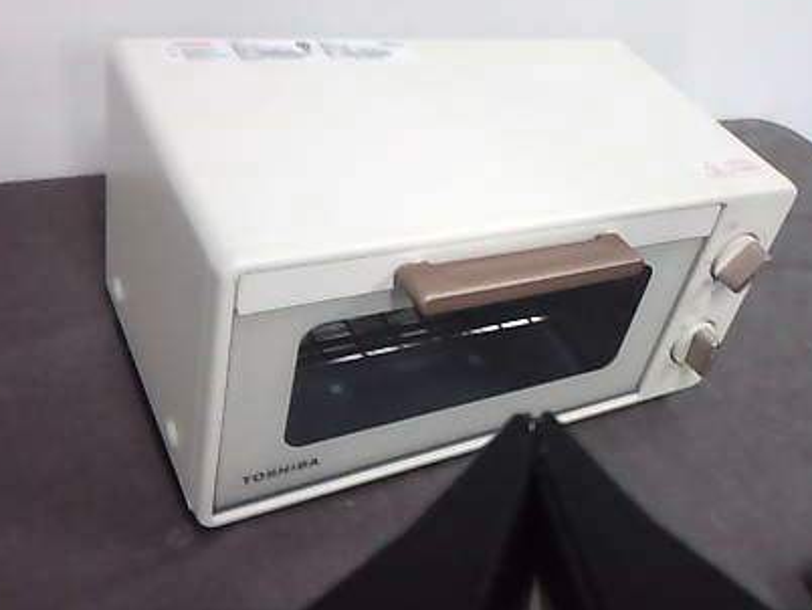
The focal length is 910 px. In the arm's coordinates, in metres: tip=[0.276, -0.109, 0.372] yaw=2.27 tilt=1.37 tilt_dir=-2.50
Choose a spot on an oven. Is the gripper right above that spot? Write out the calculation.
Oven: at (435, 259)
Spot straight below the gripper: below the image
Error right in the image: about -0.012 m
Error up in the image: about 0.283 m
Image right, in the arm's axes = (cos(yaw), sin(yaw)) = (cos(2.27), sin(2.27)) = (-0.644, 0.765)
Image up, in the arm's axes = (-sin(yaw), cos(yaw)) = (-0.765, -0.644)
Move = error right * image right + error up * image up = -0.012 * (-0.644, 0.765) + 0.283 * (-0.765, -0.644) = (-0.209, -0.191) m
New position = tip + move = (0.276, -0.109) + (-0.209, -0.191) = (0.067, -0.300) m
Length of the move = sqrt((-0.209)^2 + (-0.191)^2) = 0.283 m
Lined up (within 0.02 m)? 0.283 >= 0.02, so no
